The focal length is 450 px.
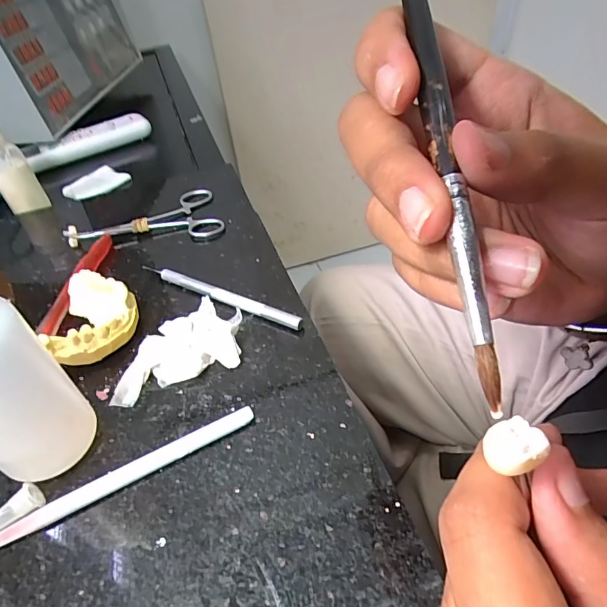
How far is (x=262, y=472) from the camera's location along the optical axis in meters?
0.211

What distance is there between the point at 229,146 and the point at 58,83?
647 mm

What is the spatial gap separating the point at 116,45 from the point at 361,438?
0.722 meters

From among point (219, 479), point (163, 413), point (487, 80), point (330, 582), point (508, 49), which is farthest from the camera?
point (508, 49)

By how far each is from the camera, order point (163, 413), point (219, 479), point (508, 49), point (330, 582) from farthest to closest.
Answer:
point (508, 49)
point (163, 413)
point (219, 479)
point (330, 582)

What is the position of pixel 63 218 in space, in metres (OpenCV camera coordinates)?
(-0.240, -0.085, 0.449)

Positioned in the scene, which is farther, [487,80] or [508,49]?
[508,49]

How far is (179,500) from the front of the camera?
20.5 centimetres

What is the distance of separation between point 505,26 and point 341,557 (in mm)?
1443

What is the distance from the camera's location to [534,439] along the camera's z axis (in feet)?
0.275

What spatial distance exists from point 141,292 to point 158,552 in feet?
0.581

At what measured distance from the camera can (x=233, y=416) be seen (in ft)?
0.758

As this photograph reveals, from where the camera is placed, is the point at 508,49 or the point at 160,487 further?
the point at 508,49

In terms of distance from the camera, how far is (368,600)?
17.0cm

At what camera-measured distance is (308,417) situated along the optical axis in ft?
0.755

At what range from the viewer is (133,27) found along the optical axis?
1.002m

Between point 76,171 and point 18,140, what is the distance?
0.072 meters

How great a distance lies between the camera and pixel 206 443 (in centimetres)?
22.4

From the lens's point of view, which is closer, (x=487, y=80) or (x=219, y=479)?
(x=487, y=80)

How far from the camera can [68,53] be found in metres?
0.578

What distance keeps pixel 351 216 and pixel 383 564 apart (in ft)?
4.241

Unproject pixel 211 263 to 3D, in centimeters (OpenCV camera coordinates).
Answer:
(-6.9, -3.0, 33.4)

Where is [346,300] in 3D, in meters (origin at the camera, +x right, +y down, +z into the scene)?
(0.039, -0.003, 0.413)
